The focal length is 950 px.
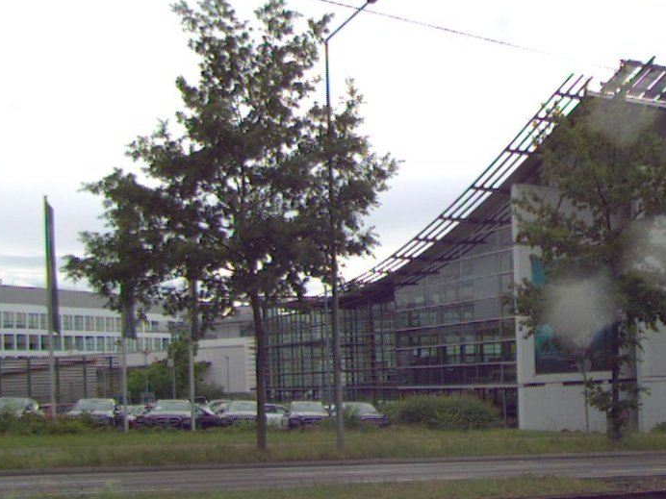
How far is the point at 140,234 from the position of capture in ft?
75.6

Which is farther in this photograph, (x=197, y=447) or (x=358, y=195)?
(x=358, y=195)

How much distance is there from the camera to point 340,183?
26843 millimetres

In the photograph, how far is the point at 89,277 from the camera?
24.9 metres

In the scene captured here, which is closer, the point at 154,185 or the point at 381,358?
the point at 154,185

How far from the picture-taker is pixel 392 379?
62652 mm

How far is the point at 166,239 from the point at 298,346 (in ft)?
173

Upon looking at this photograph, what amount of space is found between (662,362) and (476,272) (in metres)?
11.8

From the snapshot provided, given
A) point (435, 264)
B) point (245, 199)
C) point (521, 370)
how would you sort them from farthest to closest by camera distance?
point (435, 264), point (521, 370), point (245, 199)

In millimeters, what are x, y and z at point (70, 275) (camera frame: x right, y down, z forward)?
(-6706, 703, 24978)

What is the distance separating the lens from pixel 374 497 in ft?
40.9

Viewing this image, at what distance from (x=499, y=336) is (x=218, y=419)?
70.9ft

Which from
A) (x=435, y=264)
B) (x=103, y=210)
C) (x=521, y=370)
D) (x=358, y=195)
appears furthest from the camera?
(x=435, y=264)

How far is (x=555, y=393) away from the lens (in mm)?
49909

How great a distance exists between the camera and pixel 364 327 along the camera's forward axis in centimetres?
6622

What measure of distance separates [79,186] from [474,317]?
1366 inches

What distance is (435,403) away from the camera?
138 feet

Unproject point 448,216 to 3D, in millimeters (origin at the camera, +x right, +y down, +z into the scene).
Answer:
(6712, -1783, 55078)

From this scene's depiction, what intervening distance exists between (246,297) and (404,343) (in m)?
38.4

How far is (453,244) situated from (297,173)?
3469 cm

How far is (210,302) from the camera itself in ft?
87.4

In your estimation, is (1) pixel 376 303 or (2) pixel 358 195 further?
(1) pixel 376 303

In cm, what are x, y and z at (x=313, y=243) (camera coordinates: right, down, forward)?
(-47, -10, 2342)
